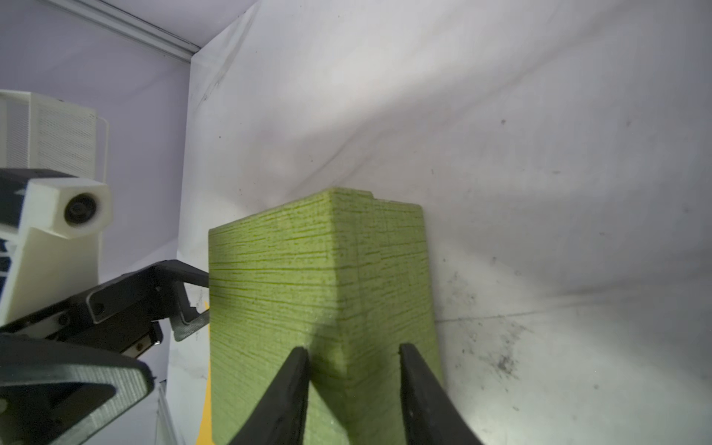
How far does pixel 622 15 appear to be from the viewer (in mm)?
96

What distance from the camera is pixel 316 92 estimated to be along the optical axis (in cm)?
22.4

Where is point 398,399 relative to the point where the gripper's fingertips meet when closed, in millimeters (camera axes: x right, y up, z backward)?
(18, -16, -3)

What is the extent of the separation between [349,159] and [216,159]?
0.950 ft

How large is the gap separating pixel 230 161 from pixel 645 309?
39.5 centimetres

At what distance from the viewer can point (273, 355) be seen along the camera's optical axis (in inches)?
4.50

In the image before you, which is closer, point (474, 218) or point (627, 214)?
point (627, 214)

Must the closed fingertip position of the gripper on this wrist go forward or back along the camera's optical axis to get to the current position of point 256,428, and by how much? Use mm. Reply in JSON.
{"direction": "back", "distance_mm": 35}

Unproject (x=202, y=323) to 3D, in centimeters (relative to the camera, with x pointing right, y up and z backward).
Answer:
(-13.3, -8.9, -22.3)

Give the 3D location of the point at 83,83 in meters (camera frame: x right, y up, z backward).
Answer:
(-0.470, 0.218, -0.437)

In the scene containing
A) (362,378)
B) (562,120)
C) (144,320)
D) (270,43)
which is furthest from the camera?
(270,43)

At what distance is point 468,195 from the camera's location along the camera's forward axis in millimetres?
133

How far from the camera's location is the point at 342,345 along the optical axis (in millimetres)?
86

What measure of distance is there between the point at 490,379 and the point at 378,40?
206 millimetres

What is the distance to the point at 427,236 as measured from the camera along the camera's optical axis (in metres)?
0.15

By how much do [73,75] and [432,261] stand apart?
0.65 metres

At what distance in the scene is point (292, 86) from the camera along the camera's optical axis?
0.824ft

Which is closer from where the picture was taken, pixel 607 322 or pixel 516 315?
pixel 607 322

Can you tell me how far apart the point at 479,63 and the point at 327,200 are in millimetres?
109

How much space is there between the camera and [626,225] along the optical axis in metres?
0.09

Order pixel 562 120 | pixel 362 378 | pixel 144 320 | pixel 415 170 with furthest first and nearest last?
pixel 144 320
pixel 415 170
pixel 562 120
pixel 362 378

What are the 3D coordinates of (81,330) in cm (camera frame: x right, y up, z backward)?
(-18.1, -7.1, -16.7)

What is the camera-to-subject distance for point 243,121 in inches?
12.89

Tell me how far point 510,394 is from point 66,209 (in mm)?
264

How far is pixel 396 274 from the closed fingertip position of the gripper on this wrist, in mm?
39

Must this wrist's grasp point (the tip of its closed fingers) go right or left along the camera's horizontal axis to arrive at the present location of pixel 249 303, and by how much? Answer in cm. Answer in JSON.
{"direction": "left", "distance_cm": 5.5}

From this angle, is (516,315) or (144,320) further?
(144,320)
